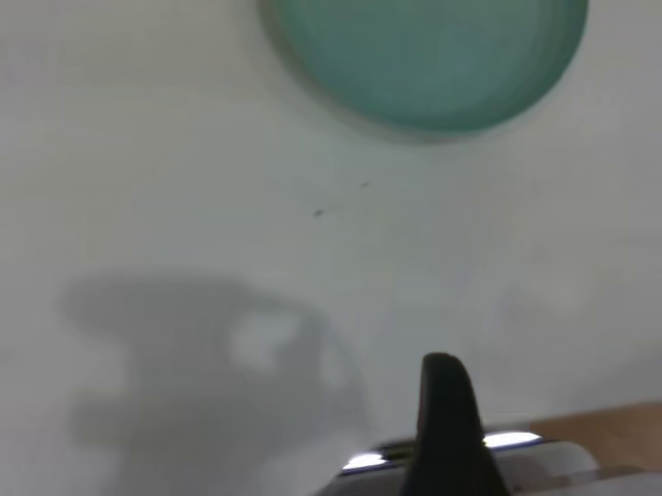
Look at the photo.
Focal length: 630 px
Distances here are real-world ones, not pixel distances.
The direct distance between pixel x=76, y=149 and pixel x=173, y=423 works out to sixteen centimetres.
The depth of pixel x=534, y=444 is thirty-nine centimetres.
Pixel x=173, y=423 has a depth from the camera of thirty-five centimetres.
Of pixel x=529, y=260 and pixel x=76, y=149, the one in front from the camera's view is pixel x=76, y=149.
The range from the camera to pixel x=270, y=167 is thirty-seven centimetres.
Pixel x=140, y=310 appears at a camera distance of thirty-five centimetres.
